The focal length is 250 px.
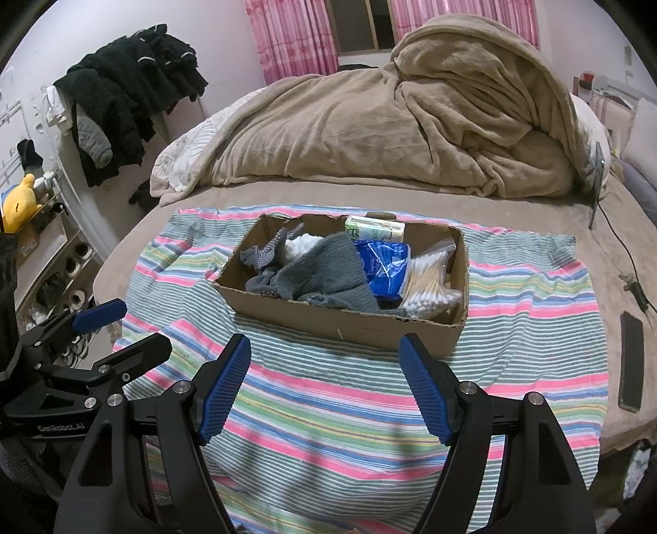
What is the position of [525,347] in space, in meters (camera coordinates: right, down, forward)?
(0.218, 0.085, 0.201)

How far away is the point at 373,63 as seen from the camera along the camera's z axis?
2.049 m

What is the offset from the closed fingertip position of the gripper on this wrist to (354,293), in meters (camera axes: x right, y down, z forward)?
(0.026, -0.015, 0.093)

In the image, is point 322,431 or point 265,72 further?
point 265,72

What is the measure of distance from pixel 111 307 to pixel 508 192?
661mm

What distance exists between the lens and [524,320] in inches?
8.20

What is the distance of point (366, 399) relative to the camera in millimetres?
225

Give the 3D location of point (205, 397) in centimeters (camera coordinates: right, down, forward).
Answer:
(-4.0, 4.3, 7.0)

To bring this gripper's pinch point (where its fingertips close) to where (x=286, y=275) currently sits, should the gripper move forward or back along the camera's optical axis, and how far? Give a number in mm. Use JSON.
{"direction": "forward", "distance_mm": 99}

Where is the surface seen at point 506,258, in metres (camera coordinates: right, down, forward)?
(0.263, -0.015, 0.297)

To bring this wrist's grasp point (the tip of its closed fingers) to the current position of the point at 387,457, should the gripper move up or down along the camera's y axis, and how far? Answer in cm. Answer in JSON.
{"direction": "down", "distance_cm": 13.7}

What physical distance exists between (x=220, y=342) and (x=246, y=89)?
289.8cm

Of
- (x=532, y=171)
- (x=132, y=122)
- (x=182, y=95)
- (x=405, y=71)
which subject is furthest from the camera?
(x=182, y=95)

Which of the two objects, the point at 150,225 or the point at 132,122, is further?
the point at 132,122

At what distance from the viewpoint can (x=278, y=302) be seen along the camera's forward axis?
23.0cm

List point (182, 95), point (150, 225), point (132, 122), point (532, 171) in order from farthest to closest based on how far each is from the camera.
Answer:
1. point (182, 95)
2. point (132, 122)
3. point (150, 225)
4. point (532, 171)

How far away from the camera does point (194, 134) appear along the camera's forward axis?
689 mm

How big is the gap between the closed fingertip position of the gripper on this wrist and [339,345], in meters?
0.131

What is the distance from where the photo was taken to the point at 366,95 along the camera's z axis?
0.510 m

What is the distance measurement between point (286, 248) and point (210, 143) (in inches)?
22.87

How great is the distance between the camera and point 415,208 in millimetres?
442

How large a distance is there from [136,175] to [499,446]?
7.028ft

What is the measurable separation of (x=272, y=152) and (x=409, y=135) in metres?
0.313

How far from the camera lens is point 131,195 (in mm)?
1398

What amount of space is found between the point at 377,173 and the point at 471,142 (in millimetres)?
217

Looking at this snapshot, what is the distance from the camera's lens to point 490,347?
0.679 feet

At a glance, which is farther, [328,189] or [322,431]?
[328,189]
